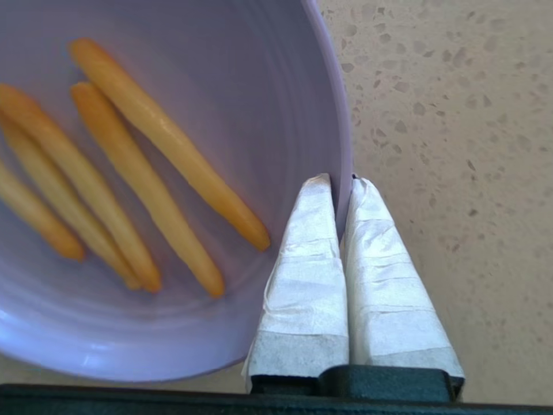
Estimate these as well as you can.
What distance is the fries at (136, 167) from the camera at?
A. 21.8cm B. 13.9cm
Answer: B. 13.9cm
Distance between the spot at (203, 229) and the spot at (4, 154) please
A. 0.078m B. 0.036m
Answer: A. 0.078m
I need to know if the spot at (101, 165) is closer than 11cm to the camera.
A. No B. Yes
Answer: A. No
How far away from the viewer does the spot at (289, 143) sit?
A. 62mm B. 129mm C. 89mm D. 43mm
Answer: B. 129mm
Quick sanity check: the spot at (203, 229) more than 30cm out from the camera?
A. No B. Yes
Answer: A. No
